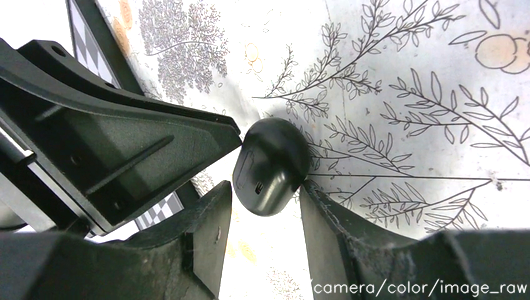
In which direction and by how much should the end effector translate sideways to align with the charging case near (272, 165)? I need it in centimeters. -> Probably 0.3 cm to the right.
